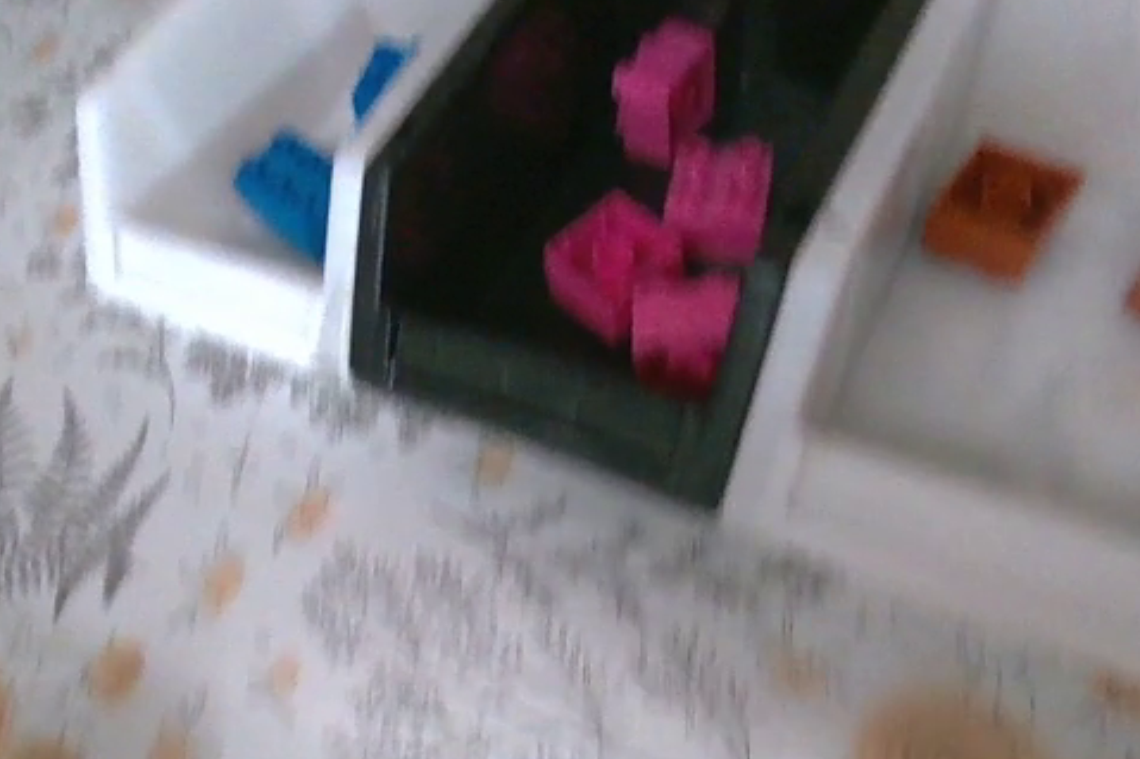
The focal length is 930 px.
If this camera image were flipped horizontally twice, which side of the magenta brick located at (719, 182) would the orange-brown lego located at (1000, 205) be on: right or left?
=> right
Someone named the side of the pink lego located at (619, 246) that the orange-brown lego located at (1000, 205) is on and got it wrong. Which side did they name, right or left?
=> left
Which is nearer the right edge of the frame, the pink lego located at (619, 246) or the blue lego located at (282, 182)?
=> the pink lego
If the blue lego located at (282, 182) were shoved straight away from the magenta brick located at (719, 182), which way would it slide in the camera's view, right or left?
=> left
